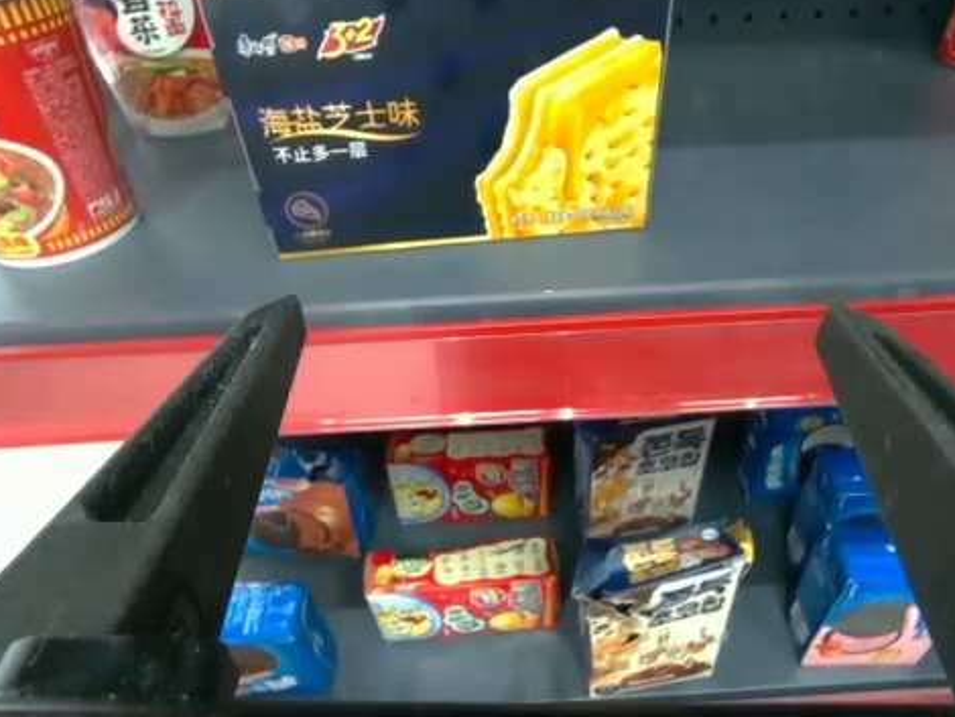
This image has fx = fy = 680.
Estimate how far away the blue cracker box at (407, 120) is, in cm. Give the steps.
Physical span: about 14.8 cm
Edges: (236, 120), (655, 120)
Span in pixels = 655 - 236 = 419 px
Distance = focal length * physical span / span in pixels = 680 * 14.8 / 419 = 24.0 cm
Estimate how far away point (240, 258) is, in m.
0.271
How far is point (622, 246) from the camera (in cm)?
26.9
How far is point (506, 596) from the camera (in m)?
0.502
